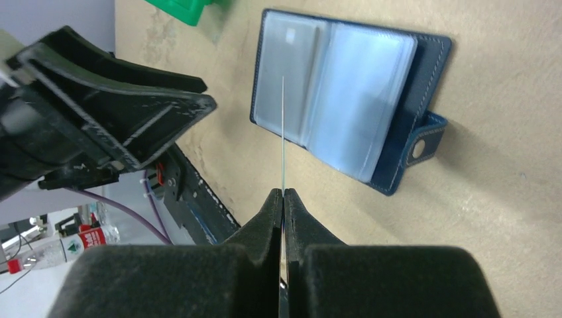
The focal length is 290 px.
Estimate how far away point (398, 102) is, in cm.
17.5
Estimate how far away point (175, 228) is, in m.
0.49
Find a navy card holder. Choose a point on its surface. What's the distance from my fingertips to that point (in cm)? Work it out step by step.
Where the fingertips would meet: pixel (283, 193), depth ≈ 15.0 cm
Navy card holder: pixel (368, 128), depth ≈ 19.1 cm
Ahead = object depth − fingertip depth = 19.1 − 15.0 = 4.1 cm
Right of the fingertips ≈ 5.6 cm
Down from the fingertips ≈ -3.8 cm
Total distance = √(ahead² + right² + down²) = √(4.1² + 5.6² + (-3.8)²) = 7.9 cm
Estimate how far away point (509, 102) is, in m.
0.14
